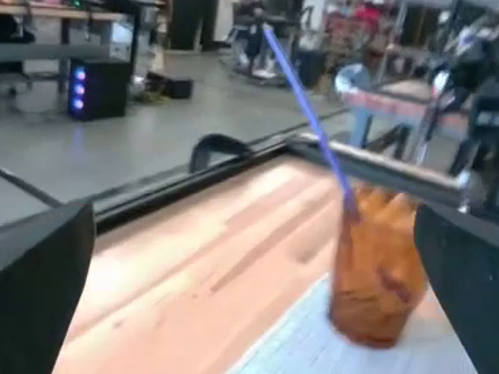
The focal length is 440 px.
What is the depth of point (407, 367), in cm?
35.9
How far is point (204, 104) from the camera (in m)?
5.001
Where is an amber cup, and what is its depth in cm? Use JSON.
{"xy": [378, 275], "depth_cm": 34.8}
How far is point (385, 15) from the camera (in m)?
4.756
